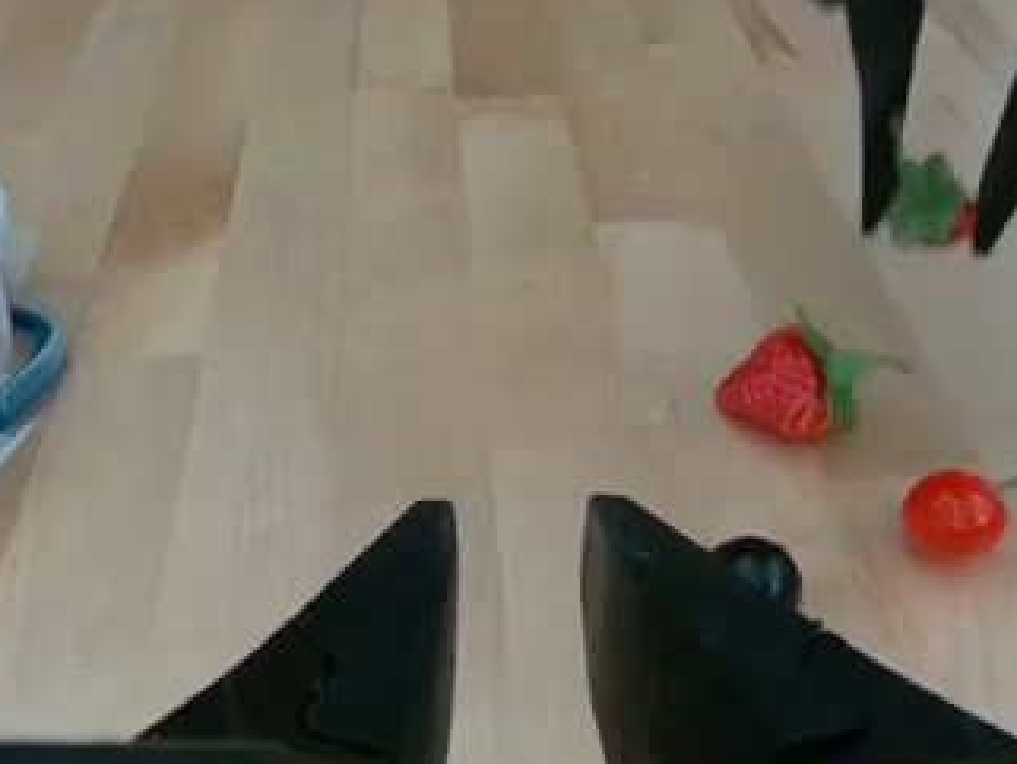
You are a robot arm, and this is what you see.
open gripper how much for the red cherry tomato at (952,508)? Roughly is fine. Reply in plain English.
Edge to edge, the red cherry tomato at (952,508) spans 24 millimeters.
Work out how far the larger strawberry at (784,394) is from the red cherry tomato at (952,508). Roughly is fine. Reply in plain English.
The red cherry tomato at (952,508) lies at a distance from the larger strawberry at (784,394) of about 53 millimeters.
